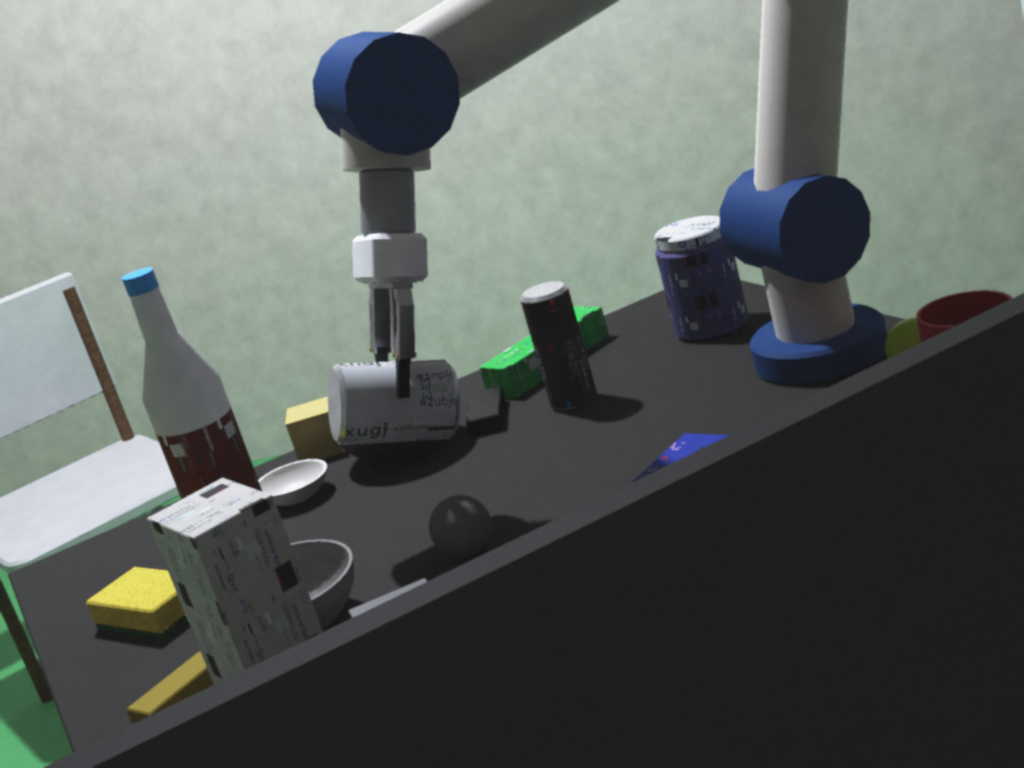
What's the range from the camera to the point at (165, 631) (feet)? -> 4.2 feet
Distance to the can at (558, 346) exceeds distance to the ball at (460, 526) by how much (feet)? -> 0.8 feet
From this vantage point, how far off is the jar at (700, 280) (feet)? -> 5.2 feet
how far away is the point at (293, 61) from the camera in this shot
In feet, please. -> 12.1 feet
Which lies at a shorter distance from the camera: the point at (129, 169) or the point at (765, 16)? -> The point at (765, 16)
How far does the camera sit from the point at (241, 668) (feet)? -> 3.3 feet
